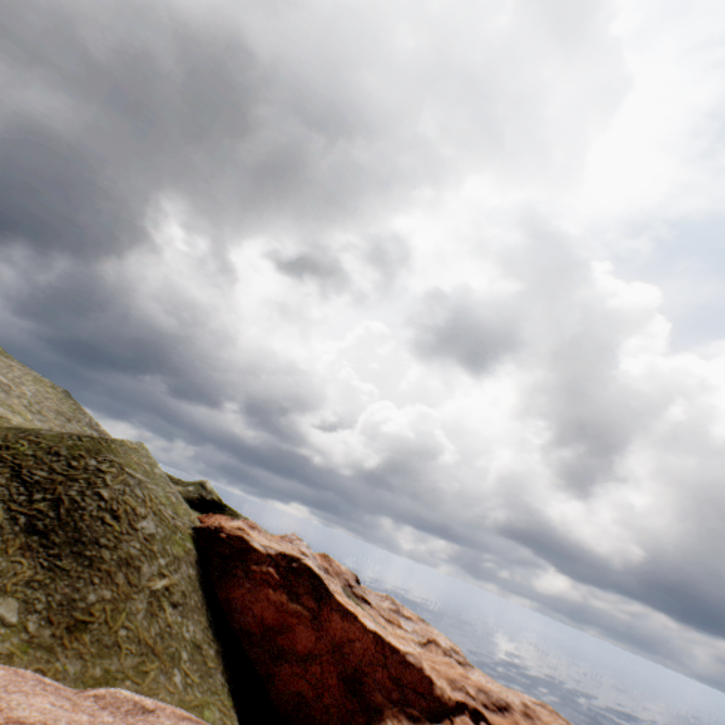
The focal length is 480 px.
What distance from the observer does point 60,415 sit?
2415 inches

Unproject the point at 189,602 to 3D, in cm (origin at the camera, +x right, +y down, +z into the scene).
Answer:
(-1182, 1635, 3180)

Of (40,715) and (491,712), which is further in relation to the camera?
(491,712)

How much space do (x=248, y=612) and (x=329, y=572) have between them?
58.6ft

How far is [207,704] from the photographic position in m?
26.7

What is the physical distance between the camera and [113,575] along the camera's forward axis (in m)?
28.2

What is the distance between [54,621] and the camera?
23.8 metres

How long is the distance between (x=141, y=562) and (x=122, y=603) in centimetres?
364

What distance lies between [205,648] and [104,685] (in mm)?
8440

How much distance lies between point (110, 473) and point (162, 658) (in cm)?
1403

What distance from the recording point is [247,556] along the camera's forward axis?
3766cm

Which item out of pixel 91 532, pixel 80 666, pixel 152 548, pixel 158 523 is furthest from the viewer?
pixel 158 523

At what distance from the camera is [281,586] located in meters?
36.9

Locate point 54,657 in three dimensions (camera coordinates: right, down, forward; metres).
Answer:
(-14.78, 14.14, 22.20)

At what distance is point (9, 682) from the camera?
18217 millimetres

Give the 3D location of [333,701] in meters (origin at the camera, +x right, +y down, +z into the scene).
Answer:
(-2.05, 23.08, 31.98)

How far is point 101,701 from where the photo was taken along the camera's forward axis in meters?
20.0

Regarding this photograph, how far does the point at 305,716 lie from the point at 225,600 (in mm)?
9457

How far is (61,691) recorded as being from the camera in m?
19.6

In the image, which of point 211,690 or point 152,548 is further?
point 152,548

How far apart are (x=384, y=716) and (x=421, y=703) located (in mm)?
4726

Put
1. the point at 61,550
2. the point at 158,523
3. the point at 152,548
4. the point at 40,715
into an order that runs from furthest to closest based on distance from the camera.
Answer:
the point at 158,523, the point at 152,548, the point at 61,550, the point at 40,715
